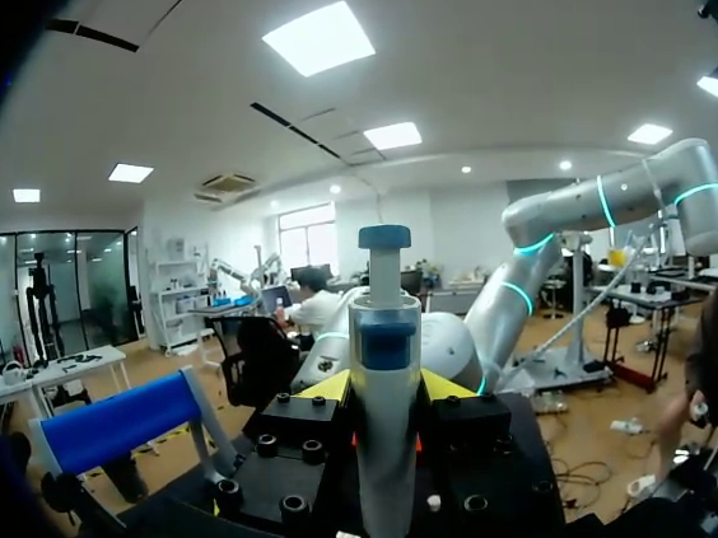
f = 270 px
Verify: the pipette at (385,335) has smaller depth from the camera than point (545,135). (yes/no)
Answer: Yes
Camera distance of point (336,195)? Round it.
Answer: The depth is 524 centimeters.
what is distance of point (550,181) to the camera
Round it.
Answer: The depth is 428 centimeters.
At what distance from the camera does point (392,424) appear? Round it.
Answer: The camera is 10 centimeters from point (392,424).
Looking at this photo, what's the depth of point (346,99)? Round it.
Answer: 213 centimeters or so.
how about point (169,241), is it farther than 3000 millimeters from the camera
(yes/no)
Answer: Yes
